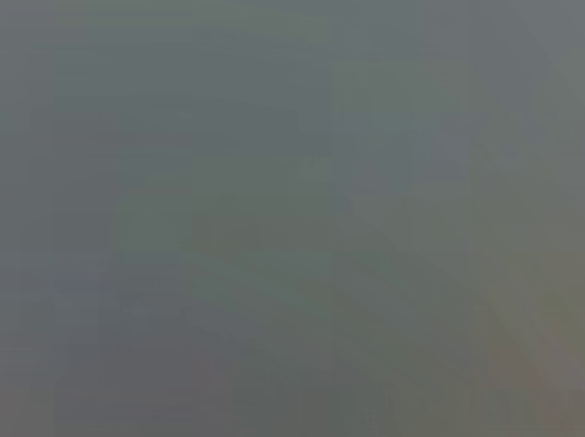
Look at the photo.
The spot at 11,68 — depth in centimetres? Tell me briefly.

Maybe 22.8 centimetres.

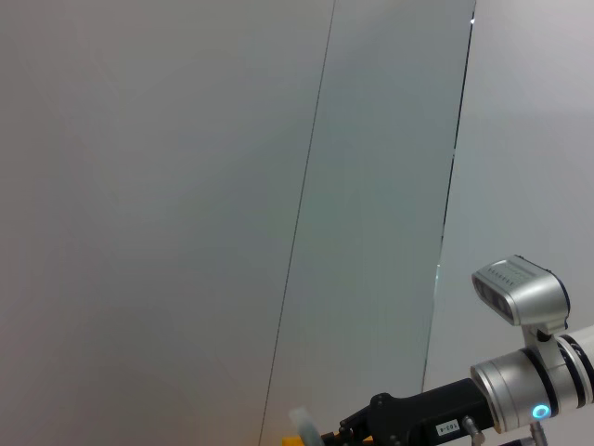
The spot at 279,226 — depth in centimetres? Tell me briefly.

Maybe 68.1 centimetres.

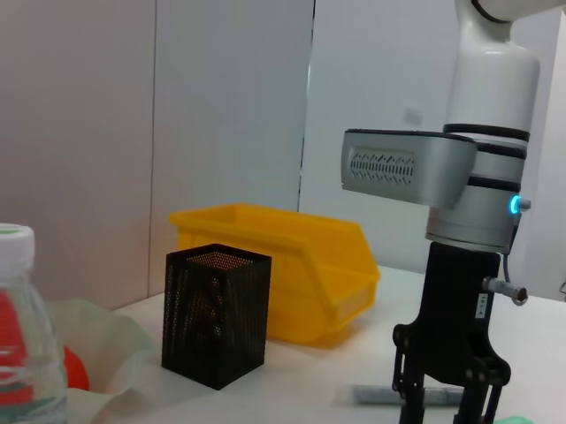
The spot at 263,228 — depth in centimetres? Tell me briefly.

Maybe 71.5 centimetres.

